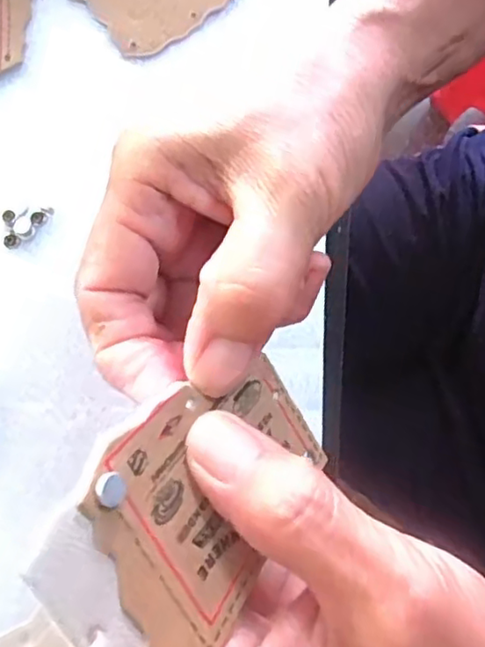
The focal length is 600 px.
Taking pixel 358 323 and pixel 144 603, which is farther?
pixel 358 323

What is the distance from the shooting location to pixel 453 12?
7.78 inches

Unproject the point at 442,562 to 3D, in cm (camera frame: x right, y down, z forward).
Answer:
(5.1, 5.8, 16.2)

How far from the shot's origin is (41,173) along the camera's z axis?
0.830 feet

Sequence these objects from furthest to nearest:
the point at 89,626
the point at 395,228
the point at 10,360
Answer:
the point at 395,228
the point at 10,360
the point at 89,626

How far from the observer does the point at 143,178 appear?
165mm

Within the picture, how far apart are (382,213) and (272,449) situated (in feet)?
0.91

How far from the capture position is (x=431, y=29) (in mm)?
196

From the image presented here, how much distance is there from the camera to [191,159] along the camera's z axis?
16.4 centimetres

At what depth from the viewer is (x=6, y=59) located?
25.8 cm

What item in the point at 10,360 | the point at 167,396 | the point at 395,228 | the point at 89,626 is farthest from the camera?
the point at 395,228

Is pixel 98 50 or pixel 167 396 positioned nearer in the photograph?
pixel 167 396

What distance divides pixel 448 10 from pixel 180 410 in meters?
0.16

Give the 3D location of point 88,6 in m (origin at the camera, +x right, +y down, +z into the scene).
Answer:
(-0.070, -0.144, 0.258)

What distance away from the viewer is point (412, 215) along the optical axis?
0.40 m

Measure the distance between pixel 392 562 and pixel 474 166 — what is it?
331 mm

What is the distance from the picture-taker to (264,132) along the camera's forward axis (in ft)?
0.53

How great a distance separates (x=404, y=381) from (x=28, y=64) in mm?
291

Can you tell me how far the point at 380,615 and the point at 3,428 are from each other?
16.3cm

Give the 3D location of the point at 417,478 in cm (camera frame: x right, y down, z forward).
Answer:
(10.8, 9.1, 38.5)

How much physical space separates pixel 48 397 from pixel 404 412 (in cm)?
23.5

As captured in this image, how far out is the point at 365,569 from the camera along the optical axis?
14.8 cm

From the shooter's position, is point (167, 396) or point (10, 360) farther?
point (10, 360)
